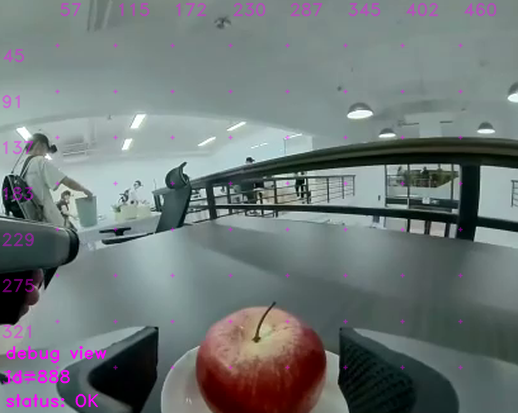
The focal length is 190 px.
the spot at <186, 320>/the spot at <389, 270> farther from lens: the spot at <389, 270>
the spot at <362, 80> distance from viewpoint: 3.6 m
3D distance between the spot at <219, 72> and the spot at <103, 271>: 3.5 m
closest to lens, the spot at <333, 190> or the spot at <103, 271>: the spot at <103, 271>
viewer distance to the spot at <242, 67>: 3.1 m
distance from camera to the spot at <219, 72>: 2.9 m
